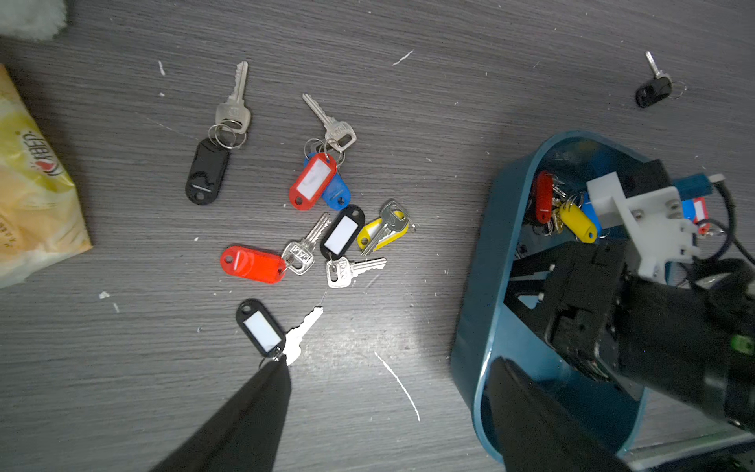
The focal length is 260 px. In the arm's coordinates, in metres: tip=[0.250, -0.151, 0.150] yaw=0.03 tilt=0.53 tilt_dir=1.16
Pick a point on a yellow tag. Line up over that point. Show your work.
Yellow tag: at (371, 228)
Where the gripper would land: (344, 291)
Gap right in the image ≈ 0.023 m
Gap up in the image ≈ 0.051 m
Image right, in the arm's axes = (cos(yaw), sin(yaw)) = (cos(0.03), sin(0.03)) = (1.000, 0.030)
Image up, in the arm's axes = (-sin(yaw), cos(yaw)) = (-0.030, 1.000)
Move = gap right × image right + gap up × image up = 0.023 × (1.000, 0.030) + 0.051 × (-0.030, 1.000) = (0.021, 0.052) m
New position = tip + move = (0.250, -0.151) + (0.021, 0.052) = (0.271, -0.099) m
Length of the move = √(0.021² + 0.052²) = 0.056 m
Lined up before the move (within 0.02 m)? 0.056 ≥ 0.02, so no
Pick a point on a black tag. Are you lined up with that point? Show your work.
Black tag: at (210, 156)
Where the gripper would land: (344, 291)
Gap right in the image ≈ -0.101 m
Gap up in the image ≈ 0.104 m
Image right, in the arm's axes = (cos(yaw), sin(yaw)) = (cos(0.03), sin(0.03)) = (1.000, 0.030)
Image up, in the arm's axes = (-sin(yaw), cos(yaw)) = (-0.030, 1.000)
Move = gap right × image right + gap up × image up = -0.101 × (1.000, 0.030) + 0.104 × (-0.030, 1.000) = (-0.104, 0.101) m
New position = tip + move = (0.250, -0.151) + (-0.104, 0.101) = (0.146, -0.050) m
Length of the move = √((-0.104)² + 0.101²) = 0.145 m
Lined up (within 0.02 m)? 0.145 ≥ 0.02, so no
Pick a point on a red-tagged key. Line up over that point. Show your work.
Red-tagged key: at (315, 177)
Where the gripper would land: (344, 291)
Gap right in the image ≈ -0.024 m
Gap up in the image ≈ 0.090 m
Image right, in the arm's axes = (cos(yaw), sin(yaw)) = (cos(0.03), sin(0.03)) = (1.000, 0.030)
Image up, in the arm's axes = (-sin(yaw), cos(yaw)) = (-0.030, 1.000)
Move = gap right × image right + gap up × image up = -0.024 × (1.000, 0.030) + 0.090 × (-0.030, 1.000) = (-0.027, 0.089) m
New position = tip + move = (0.250, -0.151) + (-0.027, 0.089) = (0.223, -0.062) m
Length of the move = √((-0.027)² + 0.089²) = 0.093 m
Lined up before the move (within 0.02 m)? 0.093 ≥ 0.02, so no
